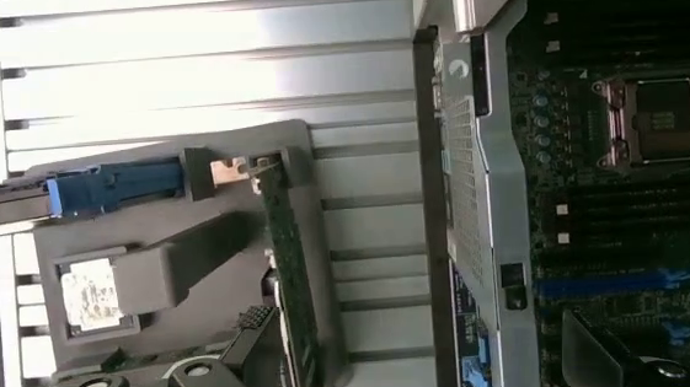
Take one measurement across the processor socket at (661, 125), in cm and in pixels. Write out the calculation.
True span ~ 6.5 cm
Endpoints: (656, 75), (665, 163)
Apparent span = sqrt((665 - 656)**2 + (163 - 75)**2) = 88 px
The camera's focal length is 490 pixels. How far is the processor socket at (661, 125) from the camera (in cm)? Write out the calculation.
Depth = focal length * true span / apparent span = 490 * 6.5 / 88 = 36.2 cm
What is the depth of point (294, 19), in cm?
37.3
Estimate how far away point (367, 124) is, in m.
0.374
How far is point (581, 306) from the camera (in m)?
0.357
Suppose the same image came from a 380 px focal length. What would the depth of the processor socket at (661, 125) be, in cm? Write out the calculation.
Depth = focal length * true span / apparent span = 380 * 6.5 / 88 = 28.1 cm
